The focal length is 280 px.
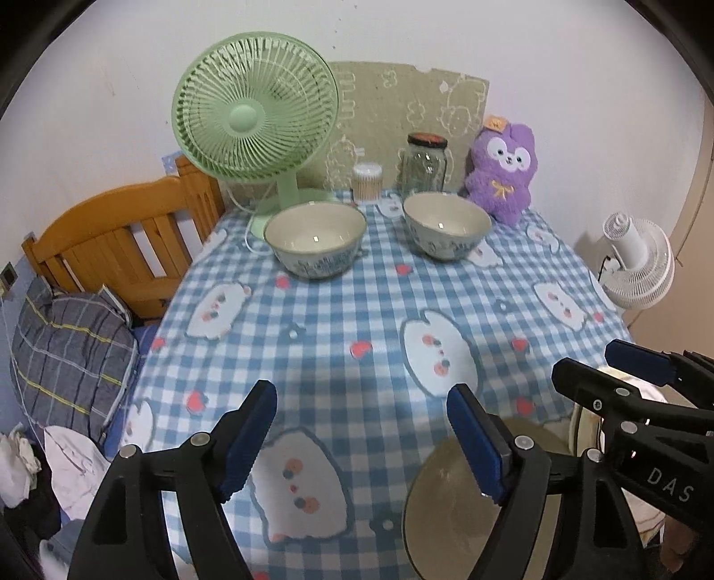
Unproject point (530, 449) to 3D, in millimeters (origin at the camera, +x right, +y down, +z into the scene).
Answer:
(53, 42, 65)

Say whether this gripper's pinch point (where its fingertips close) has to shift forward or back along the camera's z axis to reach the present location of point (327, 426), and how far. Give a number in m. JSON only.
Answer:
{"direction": "forward", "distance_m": 0.094}

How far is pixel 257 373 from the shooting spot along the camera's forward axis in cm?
25.9

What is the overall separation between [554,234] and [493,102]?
304 mm

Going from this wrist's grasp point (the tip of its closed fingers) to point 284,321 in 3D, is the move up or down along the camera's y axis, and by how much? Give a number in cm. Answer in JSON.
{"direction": "up", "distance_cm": 2.5}

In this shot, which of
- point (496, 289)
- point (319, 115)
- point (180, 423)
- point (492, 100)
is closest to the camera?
point (180, 423)

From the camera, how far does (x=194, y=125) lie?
23.0cm

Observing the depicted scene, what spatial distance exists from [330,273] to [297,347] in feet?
0.32

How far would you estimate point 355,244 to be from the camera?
11.96 inches

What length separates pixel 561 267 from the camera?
0.39m

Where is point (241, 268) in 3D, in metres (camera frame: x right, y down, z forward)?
(-0.172, -0.063, 0.368)

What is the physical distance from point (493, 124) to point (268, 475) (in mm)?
640

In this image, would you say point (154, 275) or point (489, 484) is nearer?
point (489, 484)

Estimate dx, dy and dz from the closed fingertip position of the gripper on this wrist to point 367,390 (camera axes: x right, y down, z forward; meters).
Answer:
(0.008, 0.038, 0.119)

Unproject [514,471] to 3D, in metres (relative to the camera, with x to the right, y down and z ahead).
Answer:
(0.046, 0.048, 0.062)

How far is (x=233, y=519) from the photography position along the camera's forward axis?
0.529 ft

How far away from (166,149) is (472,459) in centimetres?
67.1

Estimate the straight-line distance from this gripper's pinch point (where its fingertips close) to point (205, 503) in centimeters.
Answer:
9.3

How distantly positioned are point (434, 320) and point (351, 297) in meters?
0.10

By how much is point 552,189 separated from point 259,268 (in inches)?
27.76

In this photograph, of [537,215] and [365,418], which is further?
[537,215]

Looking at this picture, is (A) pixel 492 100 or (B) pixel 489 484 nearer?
(B) pixel 489 484

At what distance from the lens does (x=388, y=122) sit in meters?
0.43

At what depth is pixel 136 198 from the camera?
0.43 m

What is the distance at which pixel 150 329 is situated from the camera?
25.62 inches

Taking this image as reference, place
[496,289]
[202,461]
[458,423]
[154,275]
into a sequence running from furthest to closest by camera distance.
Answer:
[154,275] → [496,289] → [458,423] → [202,461]

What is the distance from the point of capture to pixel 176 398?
9.07 inches
